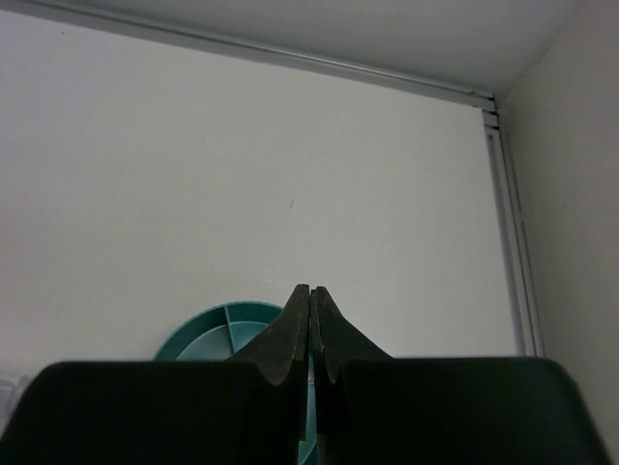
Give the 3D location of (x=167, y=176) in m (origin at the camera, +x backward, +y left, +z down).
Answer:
(-0.429, 0.169, -0.068)

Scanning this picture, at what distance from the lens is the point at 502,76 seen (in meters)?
0.601

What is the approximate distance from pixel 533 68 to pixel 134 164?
58.5cm

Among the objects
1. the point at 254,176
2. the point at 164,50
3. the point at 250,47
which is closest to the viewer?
the point at 254,176

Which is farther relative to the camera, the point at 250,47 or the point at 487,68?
the point at 487,68

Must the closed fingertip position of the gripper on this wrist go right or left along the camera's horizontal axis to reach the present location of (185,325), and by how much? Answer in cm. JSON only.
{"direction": "left", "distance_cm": 9.4}

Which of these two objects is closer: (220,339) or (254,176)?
(220,339)

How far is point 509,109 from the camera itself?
0.617 m

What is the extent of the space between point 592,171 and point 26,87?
2.224 feet

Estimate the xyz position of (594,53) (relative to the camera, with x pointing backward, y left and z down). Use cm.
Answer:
(-46.9, -34.6, -22.8)

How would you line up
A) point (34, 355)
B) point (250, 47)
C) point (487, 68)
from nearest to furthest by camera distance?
point (34, 355) → point (250, 47) → point (487, 68)

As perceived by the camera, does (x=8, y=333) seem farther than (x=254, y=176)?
No

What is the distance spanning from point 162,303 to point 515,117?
58.1 cm

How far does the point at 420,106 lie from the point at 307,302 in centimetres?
50.6

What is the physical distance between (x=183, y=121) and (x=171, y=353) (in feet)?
0.951

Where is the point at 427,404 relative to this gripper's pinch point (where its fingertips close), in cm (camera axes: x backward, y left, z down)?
(11.8, -1.2, -0.8)

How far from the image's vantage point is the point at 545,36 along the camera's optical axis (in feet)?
1.771

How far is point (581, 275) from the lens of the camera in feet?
1.469

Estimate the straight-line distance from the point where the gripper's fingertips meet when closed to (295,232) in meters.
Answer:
0.286

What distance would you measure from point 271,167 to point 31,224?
257mm

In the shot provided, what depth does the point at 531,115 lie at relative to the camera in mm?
568

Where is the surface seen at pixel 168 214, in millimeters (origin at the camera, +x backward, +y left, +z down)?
(-412, 161, -25)

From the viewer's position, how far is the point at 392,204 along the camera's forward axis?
0.475 m

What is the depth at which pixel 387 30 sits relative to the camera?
1.793 ft

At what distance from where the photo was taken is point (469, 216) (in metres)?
0.490

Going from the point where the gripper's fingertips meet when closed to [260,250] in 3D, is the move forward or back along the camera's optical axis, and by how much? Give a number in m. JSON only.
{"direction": "forward", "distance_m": 0.268}

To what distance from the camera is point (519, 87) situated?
60.2 centimetres
